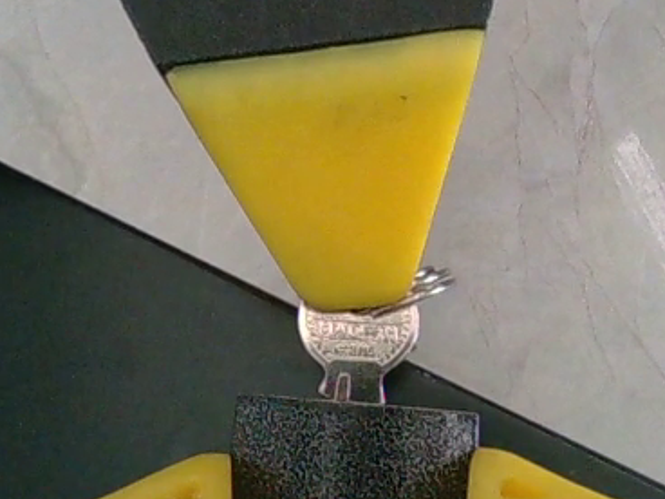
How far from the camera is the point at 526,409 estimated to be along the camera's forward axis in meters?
0.27

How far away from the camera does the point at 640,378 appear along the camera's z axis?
27.1cm

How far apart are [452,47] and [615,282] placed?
0.774ft

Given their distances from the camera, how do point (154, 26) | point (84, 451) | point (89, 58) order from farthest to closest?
point (89, 58)
point (84, 451)
point (154, 26)

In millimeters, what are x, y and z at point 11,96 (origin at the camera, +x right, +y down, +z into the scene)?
(-155, -74, 341)

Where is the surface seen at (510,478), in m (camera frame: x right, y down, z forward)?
(0.020, 0.026, 0.082)

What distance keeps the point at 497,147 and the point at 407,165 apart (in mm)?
238

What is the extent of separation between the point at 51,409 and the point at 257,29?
0.07 m

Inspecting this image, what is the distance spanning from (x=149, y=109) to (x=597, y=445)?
240 millimetres

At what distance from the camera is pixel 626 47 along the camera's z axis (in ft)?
1.05

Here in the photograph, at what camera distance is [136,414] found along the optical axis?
10.6 cm

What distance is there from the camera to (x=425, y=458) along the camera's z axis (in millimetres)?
85

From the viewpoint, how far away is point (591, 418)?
26.8 centimetres

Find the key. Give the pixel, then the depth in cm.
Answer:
[358,337], 10.2 cm

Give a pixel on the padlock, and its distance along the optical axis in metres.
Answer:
(351,487), 0.084 metres

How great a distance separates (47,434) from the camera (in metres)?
0.11

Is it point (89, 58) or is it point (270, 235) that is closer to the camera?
point (270, 235)

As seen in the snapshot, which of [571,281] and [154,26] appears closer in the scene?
[154,26]

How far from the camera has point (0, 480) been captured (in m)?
0.10
